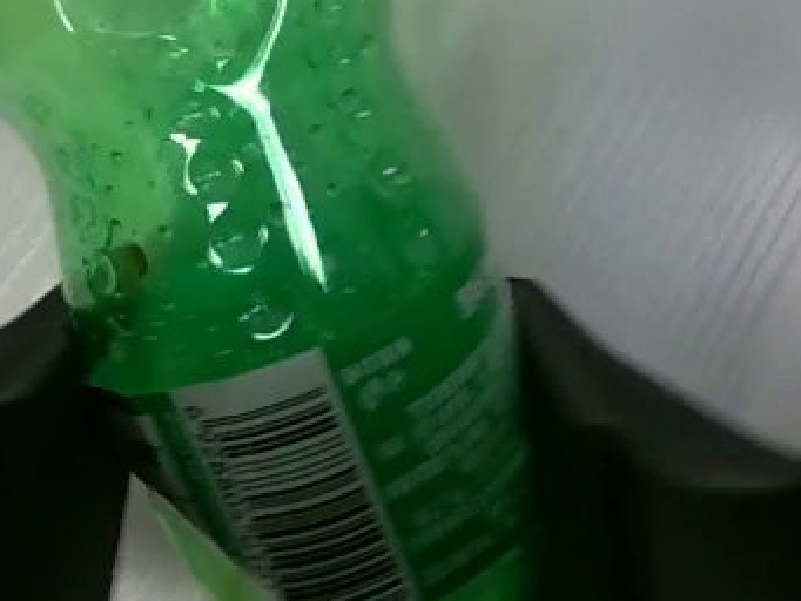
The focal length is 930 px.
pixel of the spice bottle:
not in the image
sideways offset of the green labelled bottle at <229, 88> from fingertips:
0.9 cm left
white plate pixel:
no white plate in this image
